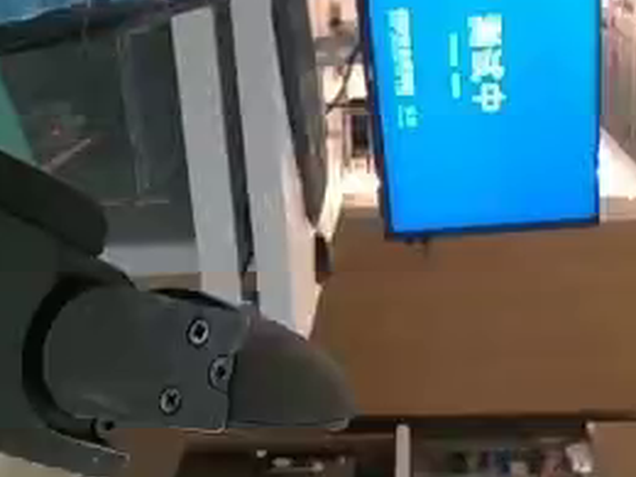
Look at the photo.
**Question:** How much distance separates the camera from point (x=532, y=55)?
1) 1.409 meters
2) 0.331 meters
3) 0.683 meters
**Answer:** 1)

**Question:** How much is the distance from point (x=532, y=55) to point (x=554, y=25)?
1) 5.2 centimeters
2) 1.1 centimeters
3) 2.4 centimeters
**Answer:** 1)

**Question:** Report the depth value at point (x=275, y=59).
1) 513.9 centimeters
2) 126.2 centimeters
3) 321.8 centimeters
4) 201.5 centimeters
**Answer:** 2)

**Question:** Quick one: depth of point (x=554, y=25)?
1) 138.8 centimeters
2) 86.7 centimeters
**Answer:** 1)

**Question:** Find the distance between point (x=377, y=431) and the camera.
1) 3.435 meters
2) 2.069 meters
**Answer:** 1)

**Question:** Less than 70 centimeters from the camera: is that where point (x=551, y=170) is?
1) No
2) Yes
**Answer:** 1)

